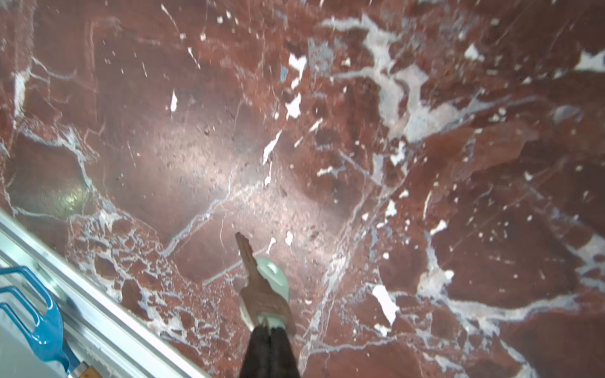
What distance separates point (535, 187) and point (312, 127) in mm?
121

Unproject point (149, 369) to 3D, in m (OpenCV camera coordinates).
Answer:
(-0.142, 0.156, 0.258)

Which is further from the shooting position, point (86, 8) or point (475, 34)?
point (86, 8)

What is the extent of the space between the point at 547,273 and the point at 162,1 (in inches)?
10.71

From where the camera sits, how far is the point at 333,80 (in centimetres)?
16.8

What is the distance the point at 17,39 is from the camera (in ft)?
0.622

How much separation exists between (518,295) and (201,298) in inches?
8.30

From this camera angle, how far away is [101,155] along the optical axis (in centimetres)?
20.6

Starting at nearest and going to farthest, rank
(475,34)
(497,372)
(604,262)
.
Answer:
(475,34) < (604,262) < (497,372)

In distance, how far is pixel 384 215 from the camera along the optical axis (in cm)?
18.6

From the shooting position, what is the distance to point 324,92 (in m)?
0.170

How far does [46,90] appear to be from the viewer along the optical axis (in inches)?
7.79

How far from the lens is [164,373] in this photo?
25.6 centimetres

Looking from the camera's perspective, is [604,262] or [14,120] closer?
[604,262]

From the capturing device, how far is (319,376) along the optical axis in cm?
22.8

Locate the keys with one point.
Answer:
(263, 289)

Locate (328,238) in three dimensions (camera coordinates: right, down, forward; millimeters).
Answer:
(16, 30, 196)

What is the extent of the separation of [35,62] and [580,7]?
33.3 centimetres
